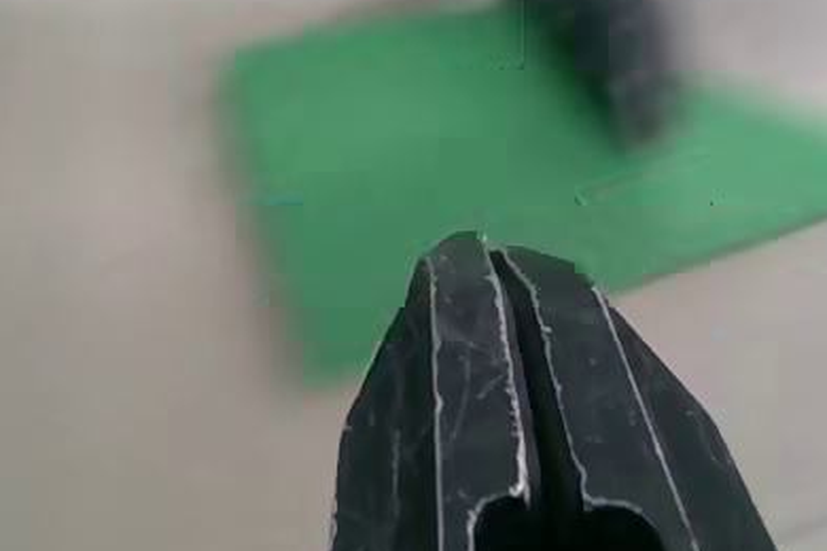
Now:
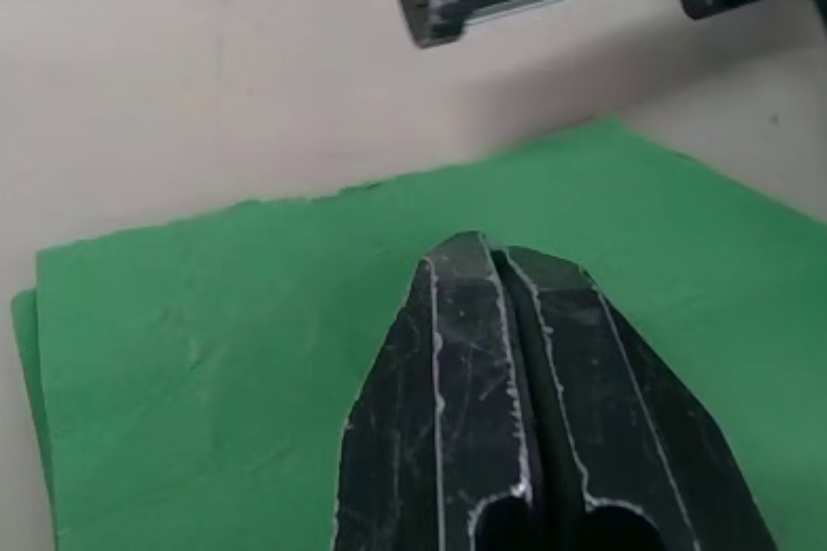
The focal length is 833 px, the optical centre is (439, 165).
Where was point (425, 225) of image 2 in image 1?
[514, 26]
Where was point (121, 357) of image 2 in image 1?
[349, 79]
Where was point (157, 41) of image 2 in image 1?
out of view
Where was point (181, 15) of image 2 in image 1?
out of view
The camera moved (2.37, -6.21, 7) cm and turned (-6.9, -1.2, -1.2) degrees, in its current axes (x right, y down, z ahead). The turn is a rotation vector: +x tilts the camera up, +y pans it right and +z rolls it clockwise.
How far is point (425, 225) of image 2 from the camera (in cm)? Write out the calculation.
Match in image 1: (514, 26)
Lens distortion: small
Corrected for the turn = (514, 26) rotated by (6.9, 1.2, 1.2) degrees = (538, -78)
Shift in y = -78 − 225 = -303 px
Pixels from centre = -78 − 165 = -243 px
Depth = (focal length × move down − pixels from centre × move ahead) / shift = (833 × (-6.21) − (-243) × 7) / (-303) = (-5172.93 − (-1701)) / (-303) = -3471.93 / (-303) = 11.5 cm
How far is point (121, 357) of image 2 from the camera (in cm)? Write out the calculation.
Match in image 1: (349, 79)
Lens distortion: small
Corrected for the turn = (349, 79) rotated by (6.9, 1.2, 1.2) degrees = (368, -26)
Shift in y = -26 − 357 = -383 px
Pixels from centre = -26 − 165 = -191 px
Depth = (focal length × move down − pixels from centre × move ahead) / shift = (833 × (-6.21) − (-191) × 7) / (-383) = (-5172.93 − (-1337)) / (-383) = -3835.93 / (-383) = 10.0 cm
